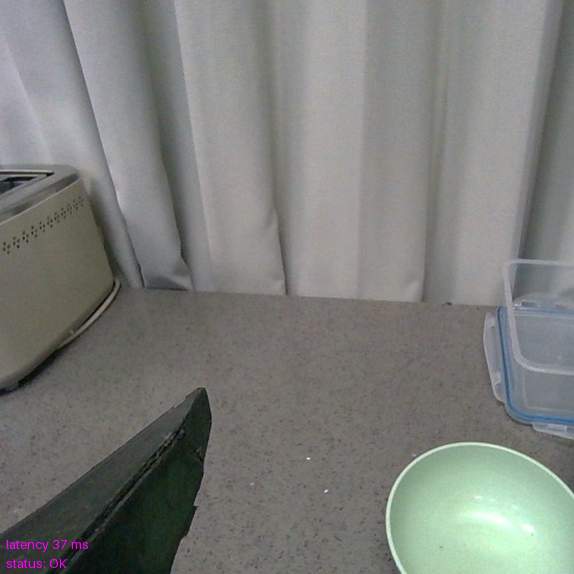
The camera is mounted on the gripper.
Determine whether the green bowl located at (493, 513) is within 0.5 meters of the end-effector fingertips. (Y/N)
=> Y.
